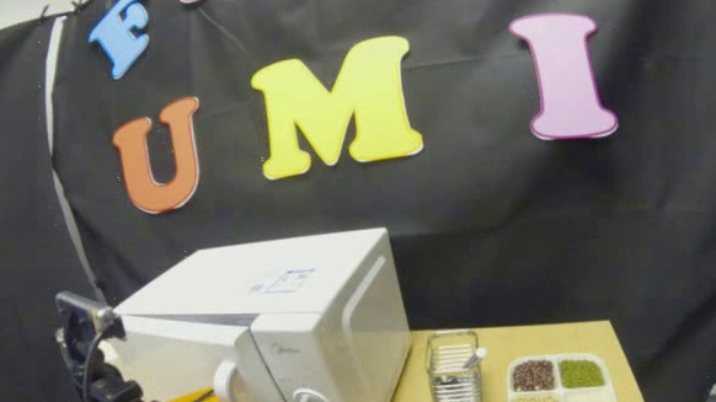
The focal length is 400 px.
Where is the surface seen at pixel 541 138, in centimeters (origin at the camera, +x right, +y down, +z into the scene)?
(33.3, -15.0, 68.2)

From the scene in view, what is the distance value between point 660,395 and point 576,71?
0.904m

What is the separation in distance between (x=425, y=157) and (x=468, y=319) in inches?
15.62

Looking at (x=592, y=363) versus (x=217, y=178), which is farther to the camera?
(x=217, y=178)

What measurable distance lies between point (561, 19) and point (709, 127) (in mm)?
382

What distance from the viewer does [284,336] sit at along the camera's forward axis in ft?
1.232

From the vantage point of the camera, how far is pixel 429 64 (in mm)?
744

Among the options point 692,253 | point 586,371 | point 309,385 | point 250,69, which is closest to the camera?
point 309,385

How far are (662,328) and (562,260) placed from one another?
321mm

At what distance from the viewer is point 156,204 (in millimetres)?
980

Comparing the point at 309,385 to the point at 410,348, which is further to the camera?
the point at 410,348

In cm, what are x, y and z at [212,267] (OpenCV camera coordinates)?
(-25.5, 11.4, 64.1)

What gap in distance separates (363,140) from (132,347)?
60.3 centimetres

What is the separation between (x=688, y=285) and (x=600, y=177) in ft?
1.127

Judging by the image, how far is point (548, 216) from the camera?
0.699 metres

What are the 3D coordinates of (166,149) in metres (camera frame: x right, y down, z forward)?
(-0.501, -0.182, 0.942)

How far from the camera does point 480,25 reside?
0.697m

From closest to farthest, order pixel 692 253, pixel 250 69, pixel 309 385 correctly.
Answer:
pixel 309 385
pixel 692 253
pixel 250 69

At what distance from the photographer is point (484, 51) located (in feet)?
2.309

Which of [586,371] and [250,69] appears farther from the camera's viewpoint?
[250,69]

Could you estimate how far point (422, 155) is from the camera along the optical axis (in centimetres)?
77.2

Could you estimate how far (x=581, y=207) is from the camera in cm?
67.5

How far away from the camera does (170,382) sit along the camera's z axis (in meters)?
0.474
